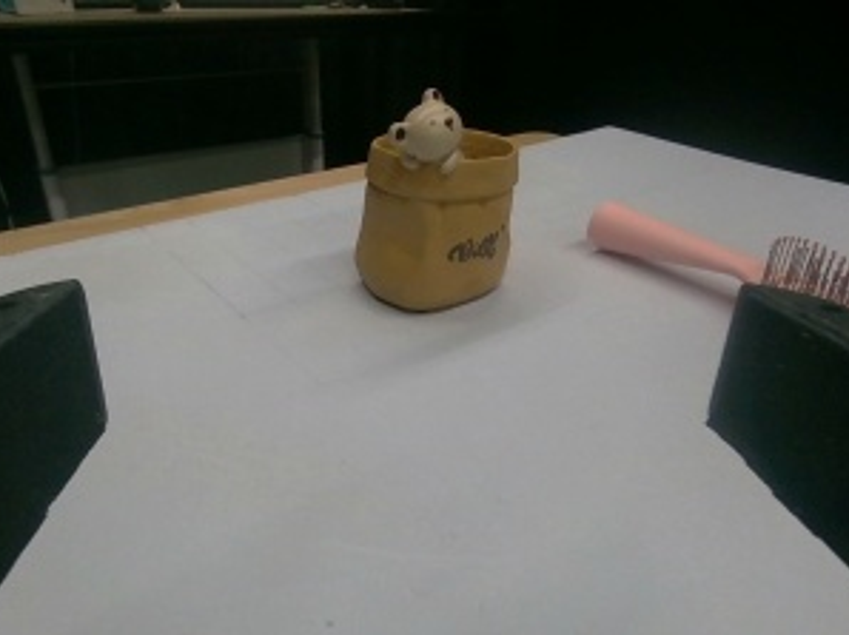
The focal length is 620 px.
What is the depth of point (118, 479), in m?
0.215
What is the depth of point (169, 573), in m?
0.183
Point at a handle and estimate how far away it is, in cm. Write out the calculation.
Location: (631, 234)
Edge pixels: (592, 222), (760, 264)
Apparent size = √((760 - 592)² + (264 - 222)²) = 173 px
Real size ≈ 9.6 cm
Distance = focal length · real size / apparent size = 620 · 9.6 / 173 = 34.4 cm
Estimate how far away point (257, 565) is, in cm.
18.7
